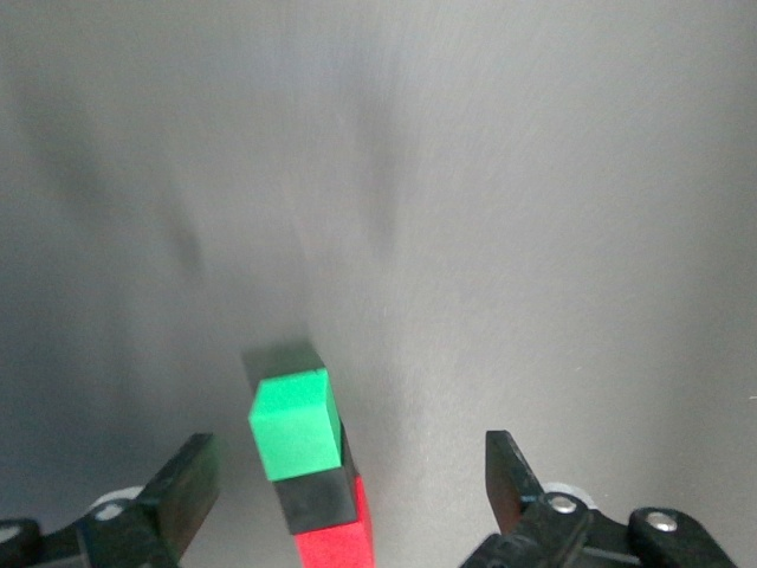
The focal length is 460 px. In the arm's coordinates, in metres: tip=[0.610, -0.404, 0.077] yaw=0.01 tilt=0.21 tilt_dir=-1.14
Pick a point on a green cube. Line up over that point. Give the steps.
Green cube: pixel (296, 423)
Going straight down, the gripper lands at: (349, 363)
Gap right in the picture ≈ -0.024 m
Gap up in the picture ≈ -0.008 m
Picture right, in the arm's axes = (cos(yaw), sin(yaw)) = (cos(0.01), sin(0.01)) = (1.000, 0.010)
Picture up, in the arm's axes = (-sin(yaw), cos(yaw)) = (-0.010, 1.000)
Move = gap right × picture right + gap up × picture up = -0.024 × (1.000, 0.010) + (-0.008) × (-0.010, 1.000) = (-0.024, -0.008) m
New position = tip + move = (0.610, -0.404) + (-0.024, -0.008) = (0.586, -0.412) m
Distance to move = √((-0.024)² + (-0.008)²) = 0.025 m
Lined up before the move (within 0.02 m)? 0.025 ≥ 0.02, so no
